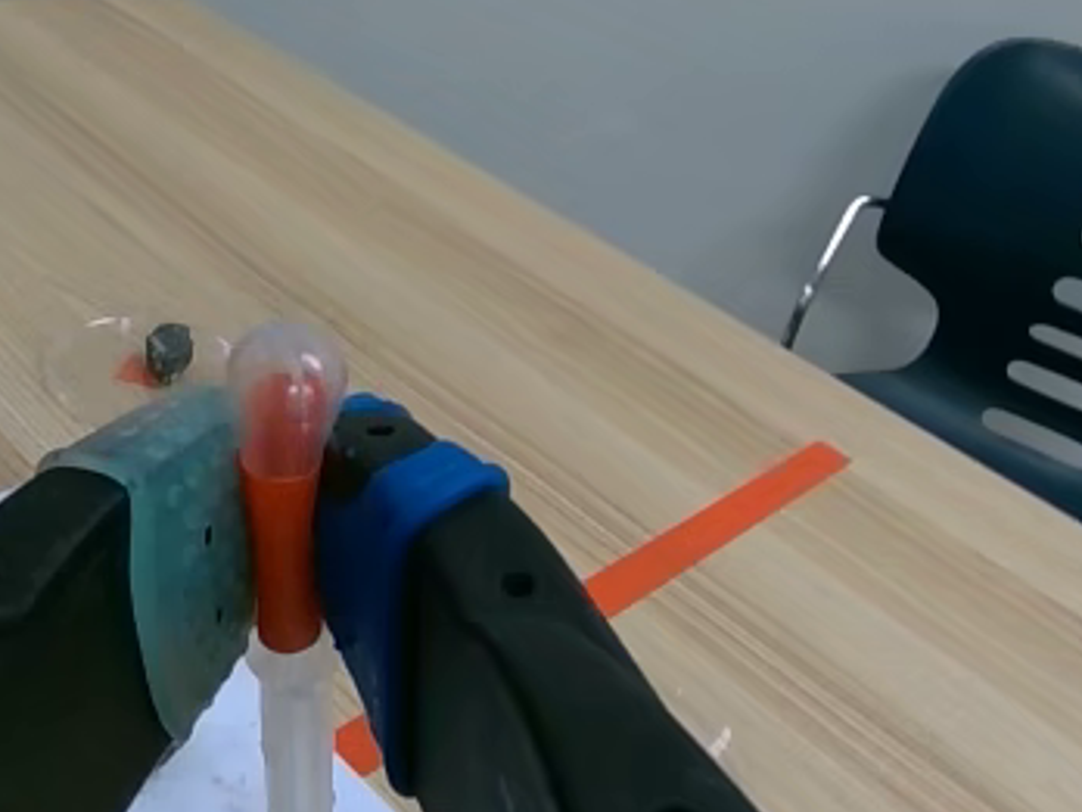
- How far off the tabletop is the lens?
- 32.0 cm
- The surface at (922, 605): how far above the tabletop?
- 0.0 cm
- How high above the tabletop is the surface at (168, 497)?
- 25.1 cm
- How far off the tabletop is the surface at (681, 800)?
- 26.7 cm
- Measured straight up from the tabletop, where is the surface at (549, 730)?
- 26.5 cm
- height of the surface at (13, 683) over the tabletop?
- 25.3 cm
